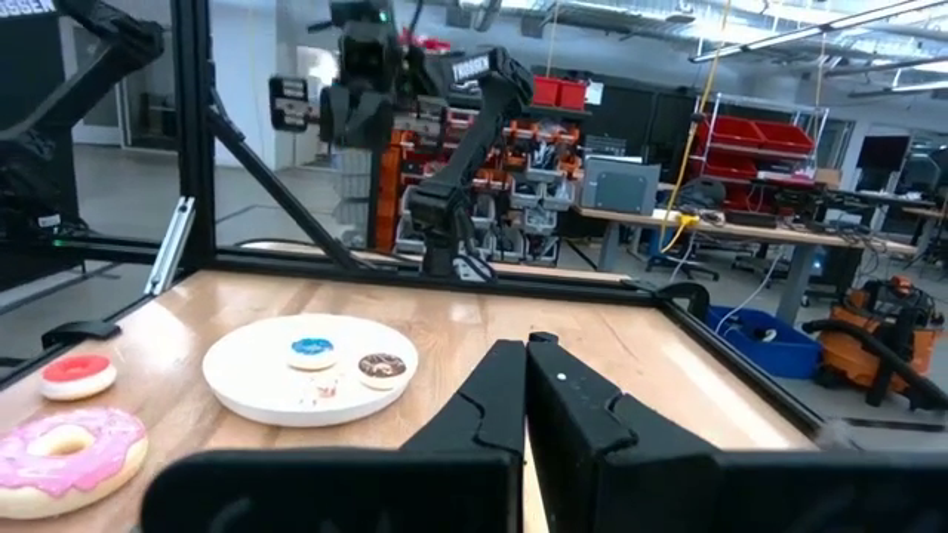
> With equal real widths, which would appear wider in the image: the tiny blue donut at pixel (307, 347) or the pink donut at pixel (74, 452)?
the pink donut
> From the camera's view, which side of the pink donut at pixel (74, 452) faces away from the tiny blue donut at pixel (307, 347), right or left, so a sideways reach there won't hit the tiny blue donut at pixel (307, 347)?
left
> Does a push to the left in the image carry the pink donut at pixel (74, 452) away from or toward the tiny brown donut at pixel (382, 367)?
away from
> Is the gripper's horizontal pixel coordinate larger or smaller than the tiny blue donut at pixel (307, 347)'s, when x is measured from the right edge of the camera image?
smaller
> Considering only the pink donut at pixel (74, 452) and the tiny blue donut at pixel (307, 347), is the tiny blue donut at pixel (307, 347) in the foreground or the background?
the background
